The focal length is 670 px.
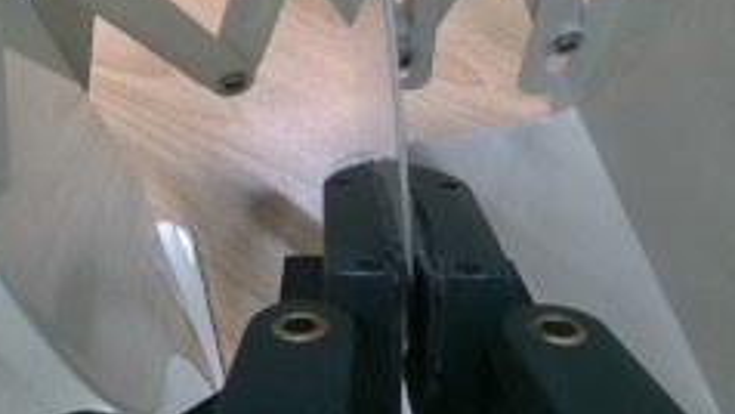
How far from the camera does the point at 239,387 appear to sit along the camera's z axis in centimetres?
6.1

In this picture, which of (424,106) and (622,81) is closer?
(622,81)

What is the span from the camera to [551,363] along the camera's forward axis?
0.066 metres

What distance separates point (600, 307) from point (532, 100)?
0.237 feet

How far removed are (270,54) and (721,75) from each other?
145 millimetres

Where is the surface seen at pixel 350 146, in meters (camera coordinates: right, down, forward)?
(-0.006, -0.020, 0.222)

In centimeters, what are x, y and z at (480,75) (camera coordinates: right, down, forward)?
(3.9, -4.6, 23.4)

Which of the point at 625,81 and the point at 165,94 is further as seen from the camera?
the point at 165,94

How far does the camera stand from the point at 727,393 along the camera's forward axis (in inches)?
7.40

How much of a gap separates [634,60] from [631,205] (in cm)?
4.4

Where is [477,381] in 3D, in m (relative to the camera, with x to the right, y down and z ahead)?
(0.013, 0.021, 0.080)

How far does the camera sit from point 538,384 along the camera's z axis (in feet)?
0.208

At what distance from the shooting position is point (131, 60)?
0.797 ft

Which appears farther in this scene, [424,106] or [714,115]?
[424,106]

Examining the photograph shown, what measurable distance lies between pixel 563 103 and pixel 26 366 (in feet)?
0.609

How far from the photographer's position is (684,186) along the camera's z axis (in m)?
0.189

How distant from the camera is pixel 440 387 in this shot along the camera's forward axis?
80 mm

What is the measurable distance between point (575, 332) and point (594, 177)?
154mm

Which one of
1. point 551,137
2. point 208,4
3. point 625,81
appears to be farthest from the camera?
point 208,4

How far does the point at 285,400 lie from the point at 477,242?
35 millimetres

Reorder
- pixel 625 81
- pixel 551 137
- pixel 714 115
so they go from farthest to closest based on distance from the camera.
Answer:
pixel 551 137 → pixel 625 81 → pixel 714 115

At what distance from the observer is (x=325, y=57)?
0.787 feet

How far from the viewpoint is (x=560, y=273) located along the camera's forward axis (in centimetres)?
20.3
